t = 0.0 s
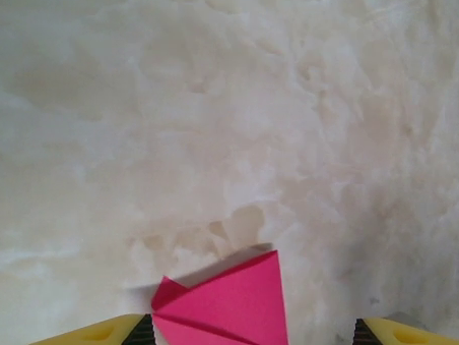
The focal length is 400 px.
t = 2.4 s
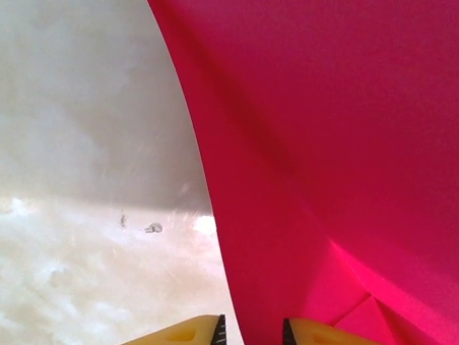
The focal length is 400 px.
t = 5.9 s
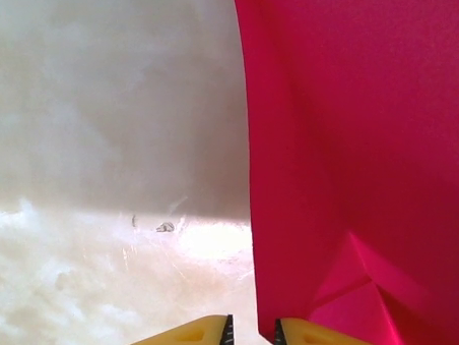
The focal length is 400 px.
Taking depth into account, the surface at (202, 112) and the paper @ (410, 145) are 2.3 inches apart.
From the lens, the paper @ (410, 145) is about 4.1 inches away.
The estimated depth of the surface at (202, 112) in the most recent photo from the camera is 4.4 inches.
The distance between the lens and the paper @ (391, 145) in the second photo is 4.1 inches.
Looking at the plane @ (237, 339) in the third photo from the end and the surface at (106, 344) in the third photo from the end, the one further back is the plane @ (237, 339) in the third photo from the end.
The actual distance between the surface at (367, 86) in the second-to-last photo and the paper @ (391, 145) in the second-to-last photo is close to 0.7 inches.
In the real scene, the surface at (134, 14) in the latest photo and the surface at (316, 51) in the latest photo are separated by 1.9 inches, point to point.
